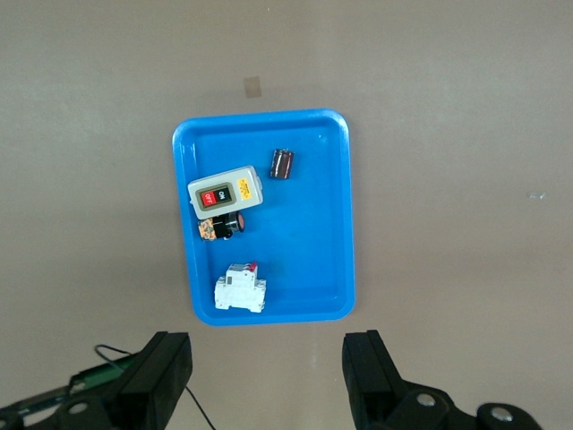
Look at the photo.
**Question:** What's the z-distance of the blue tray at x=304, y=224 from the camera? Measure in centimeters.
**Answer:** Approximately 56.5 cm.

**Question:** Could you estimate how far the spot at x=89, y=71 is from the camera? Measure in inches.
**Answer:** Approximately 20.7 in.

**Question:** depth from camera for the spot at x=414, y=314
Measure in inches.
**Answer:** Approximately 23.3 in.

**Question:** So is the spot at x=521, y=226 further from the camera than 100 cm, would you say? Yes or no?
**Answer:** No.

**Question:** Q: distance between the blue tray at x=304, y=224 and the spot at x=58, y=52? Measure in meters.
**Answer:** Approximately 0.459 m.

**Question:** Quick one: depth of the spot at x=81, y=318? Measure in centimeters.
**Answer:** Approximately 60.7 cm.

